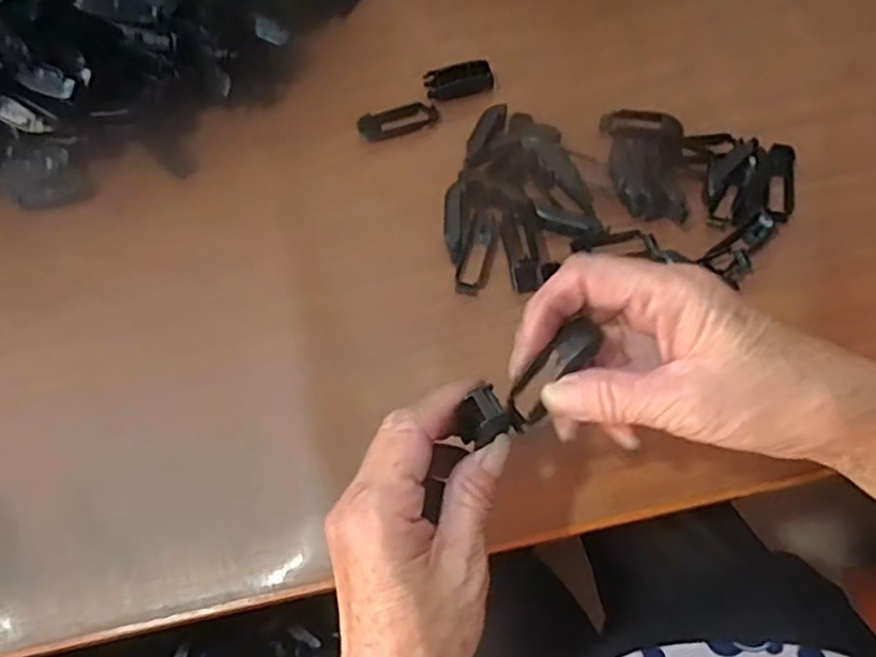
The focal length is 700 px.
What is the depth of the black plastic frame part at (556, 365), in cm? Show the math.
Endpoints: (597, 324), (511, 422)
Real size: about 5.4 cm
Size in the image = sqrt((597 - 511)^2 + (422 - 324)^2) = 130 px
Distance = focal length * real size / size in the image = 700 * 5.4 / 130 = 29.1 cm
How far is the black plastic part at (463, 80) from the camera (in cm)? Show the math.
Endpoints: (426, 89), (492, 72)
Real size: about 4.9 cm
Size in the image = sqrt((492 - 426)^2 + (89 - 72)^2) = 68 px
Distance = focal length * real size / size in the image = 700 * 4.9 / 68 = 50.4 cm
